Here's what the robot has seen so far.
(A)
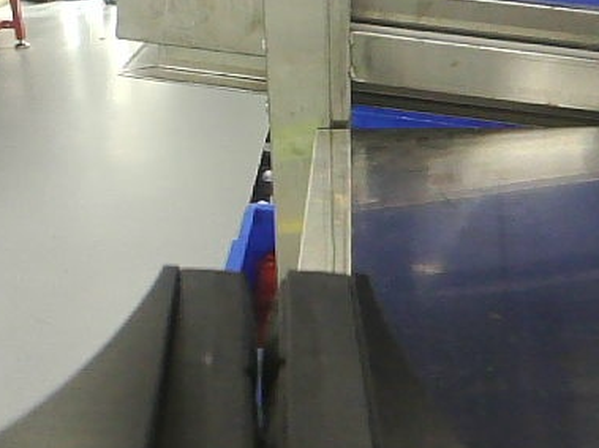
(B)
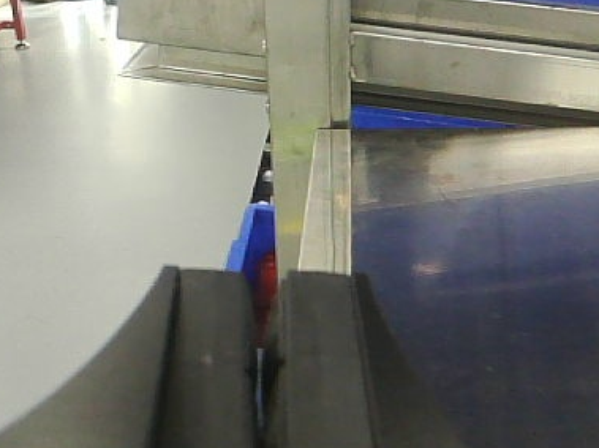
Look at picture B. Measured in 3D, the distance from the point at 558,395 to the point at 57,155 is 2.082 meters.
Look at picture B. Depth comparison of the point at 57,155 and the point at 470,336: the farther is the point at 57,155.
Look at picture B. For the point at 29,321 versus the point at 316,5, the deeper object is the point at 29,321.
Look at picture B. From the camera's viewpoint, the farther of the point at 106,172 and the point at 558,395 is the point at 106,172.
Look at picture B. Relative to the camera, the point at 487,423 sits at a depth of 0.333 meters.
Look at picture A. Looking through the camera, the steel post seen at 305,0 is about 0.564 meters away.
